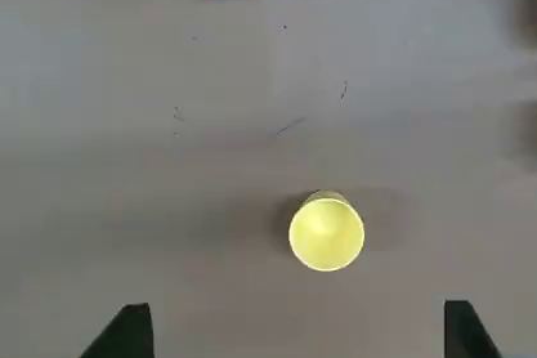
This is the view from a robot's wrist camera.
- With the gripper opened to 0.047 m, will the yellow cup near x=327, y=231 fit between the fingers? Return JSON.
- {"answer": false}
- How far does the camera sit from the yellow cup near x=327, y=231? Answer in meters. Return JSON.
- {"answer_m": 0.534}
